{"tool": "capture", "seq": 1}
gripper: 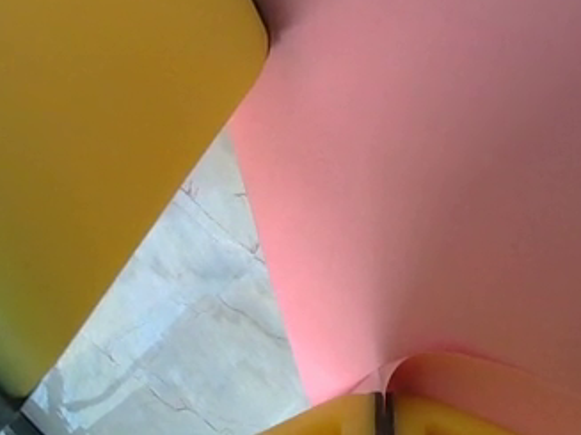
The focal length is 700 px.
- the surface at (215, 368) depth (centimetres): 14.3
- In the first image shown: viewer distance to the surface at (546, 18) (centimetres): 4.8
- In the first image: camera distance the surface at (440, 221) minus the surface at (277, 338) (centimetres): -4.5
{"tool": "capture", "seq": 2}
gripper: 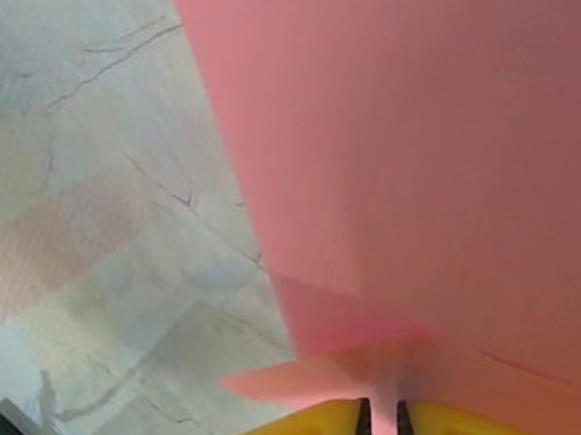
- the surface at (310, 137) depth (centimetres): 7.7
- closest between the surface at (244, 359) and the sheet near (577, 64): sheet near (577, 64)
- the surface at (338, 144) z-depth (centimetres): 7.5
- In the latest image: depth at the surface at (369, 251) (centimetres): 8.1
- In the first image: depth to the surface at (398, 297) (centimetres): 8.1
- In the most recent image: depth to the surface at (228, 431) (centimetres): 15.8
